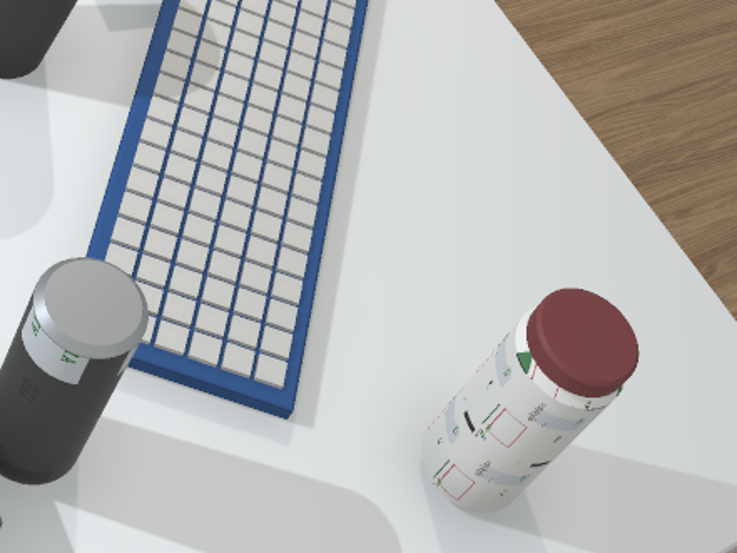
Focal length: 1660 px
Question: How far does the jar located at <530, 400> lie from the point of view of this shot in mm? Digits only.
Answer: 830

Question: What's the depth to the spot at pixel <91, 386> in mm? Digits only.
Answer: 748

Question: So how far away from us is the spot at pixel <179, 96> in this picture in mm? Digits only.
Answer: 982

